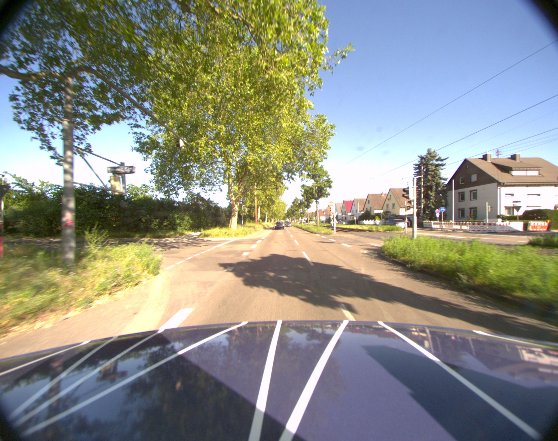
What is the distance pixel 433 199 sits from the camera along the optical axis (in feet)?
111

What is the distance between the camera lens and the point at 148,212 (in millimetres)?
17147

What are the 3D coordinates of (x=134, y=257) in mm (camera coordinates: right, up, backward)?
(-4813, -1132, -6451)

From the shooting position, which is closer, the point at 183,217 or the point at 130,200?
the point at 130,200

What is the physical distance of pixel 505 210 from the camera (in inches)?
1084

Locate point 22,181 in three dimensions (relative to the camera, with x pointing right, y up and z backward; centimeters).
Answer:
(-2004, 320, -1523)

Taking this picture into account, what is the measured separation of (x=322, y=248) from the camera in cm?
1178

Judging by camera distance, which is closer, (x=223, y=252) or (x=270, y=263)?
(x=270, y=263)

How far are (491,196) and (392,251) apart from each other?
34.3 m

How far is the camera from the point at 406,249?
24.9 ft

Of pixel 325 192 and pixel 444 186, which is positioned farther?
pixel 444 186

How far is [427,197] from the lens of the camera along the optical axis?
3689 centimetres

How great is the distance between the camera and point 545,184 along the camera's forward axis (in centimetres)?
2718

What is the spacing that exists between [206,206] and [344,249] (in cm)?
1937

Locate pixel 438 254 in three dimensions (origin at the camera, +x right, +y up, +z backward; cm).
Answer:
(489, -99, -604)

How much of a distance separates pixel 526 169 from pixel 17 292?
156ft

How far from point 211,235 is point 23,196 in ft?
47.5

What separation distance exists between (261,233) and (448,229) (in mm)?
23940

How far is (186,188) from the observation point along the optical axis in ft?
58.2

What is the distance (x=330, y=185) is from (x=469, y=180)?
24079mm

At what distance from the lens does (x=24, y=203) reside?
1610cm

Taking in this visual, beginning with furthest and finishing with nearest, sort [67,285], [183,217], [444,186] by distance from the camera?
[444,186] > [183,217] > [67,285]

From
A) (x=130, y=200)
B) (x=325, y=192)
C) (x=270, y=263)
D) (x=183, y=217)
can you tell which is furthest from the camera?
(x=325, y=192)
